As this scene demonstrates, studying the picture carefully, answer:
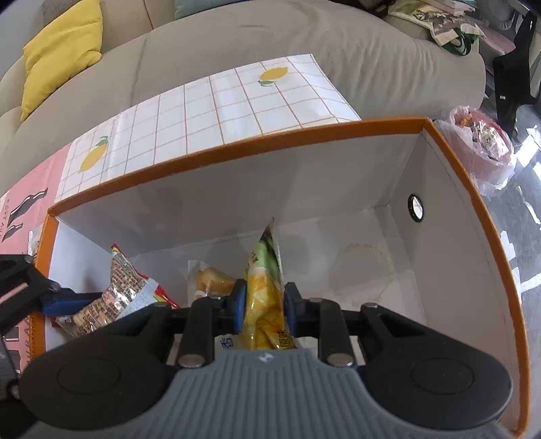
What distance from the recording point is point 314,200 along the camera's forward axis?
0.660ft

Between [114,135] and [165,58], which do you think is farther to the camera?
[165,58]

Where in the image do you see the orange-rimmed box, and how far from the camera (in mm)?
(236, 148), 139 mm

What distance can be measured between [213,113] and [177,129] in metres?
0.057

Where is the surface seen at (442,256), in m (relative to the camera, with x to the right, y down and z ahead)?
(0.126, 0.021, 0.150)

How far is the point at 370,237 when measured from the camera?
21.9cm

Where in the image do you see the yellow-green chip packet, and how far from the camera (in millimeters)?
(264, 290), 124 millimeters

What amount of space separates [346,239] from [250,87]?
28.3cm

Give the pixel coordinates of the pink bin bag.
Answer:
(479, 148)

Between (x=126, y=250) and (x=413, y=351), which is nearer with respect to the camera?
(x=413, y=351)

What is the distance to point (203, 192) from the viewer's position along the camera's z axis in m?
0.167

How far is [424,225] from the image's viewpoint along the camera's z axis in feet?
0.555

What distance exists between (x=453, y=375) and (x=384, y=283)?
16.7 cm

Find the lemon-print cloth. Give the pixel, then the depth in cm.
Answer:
(216, 111), 33.5 cm

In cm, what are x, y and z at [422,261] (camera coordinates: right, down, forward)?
(12.8, 2.9, 18.0)

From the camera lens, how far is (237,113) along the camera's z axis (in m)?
0.326

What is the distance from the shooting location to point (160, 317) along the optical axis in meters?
0.077

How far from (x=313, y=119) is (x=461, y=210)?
0.229 metres

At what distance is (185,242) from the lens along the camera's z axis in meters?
0.230

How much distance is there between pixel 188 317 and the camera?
0.076 metres
